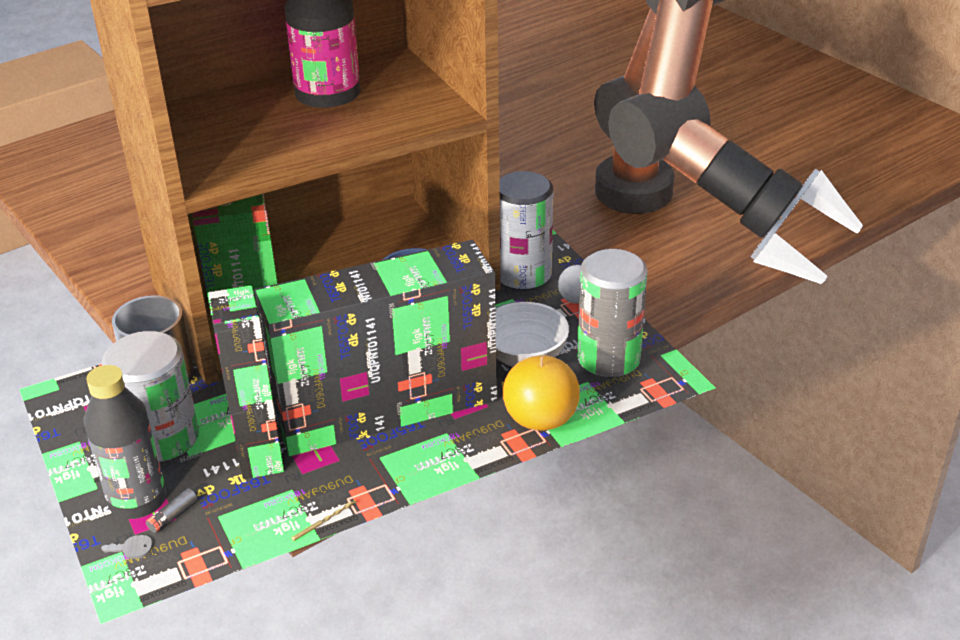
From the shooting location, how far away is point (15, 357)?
2685mm

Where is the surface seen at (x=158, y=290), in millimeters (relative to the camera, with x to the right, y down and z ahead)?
(-364, -33, 1419)

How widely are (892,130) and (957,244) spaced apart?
23.4 centimetres

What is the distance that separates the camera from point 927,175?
1.602m

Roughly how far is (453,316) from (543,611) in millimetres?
1066

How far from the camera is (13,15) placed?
4077 millimetres

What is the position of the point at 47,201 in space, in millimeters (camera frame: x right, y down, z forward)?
(-550, -151, 1592)

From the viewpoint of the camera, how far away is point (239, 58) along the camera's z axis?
1340mm

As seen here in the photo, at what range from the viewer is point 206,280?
135.3cm

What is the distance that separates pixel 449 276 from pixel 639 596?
1.142 meters

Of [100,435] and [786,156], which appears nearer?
[100,435]

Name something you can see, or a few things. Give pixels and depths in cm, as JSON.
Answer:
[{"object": "battery", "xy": [171, 510], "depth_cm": 114.5}, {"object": "box", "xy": [379, 345], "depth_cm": 117.6}]

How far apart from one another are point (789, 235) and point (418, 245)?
44.4 centimetres

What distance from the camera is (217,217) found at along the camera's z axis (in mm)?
1309

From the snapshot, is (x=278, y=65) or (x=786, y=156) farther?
(x=786, y=156)

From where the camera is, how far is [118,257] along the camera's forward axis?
1.490 meters

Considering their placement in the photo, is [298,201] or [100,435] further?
[298,201]

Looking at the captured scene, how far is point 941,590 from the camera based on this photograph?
214.1 cm
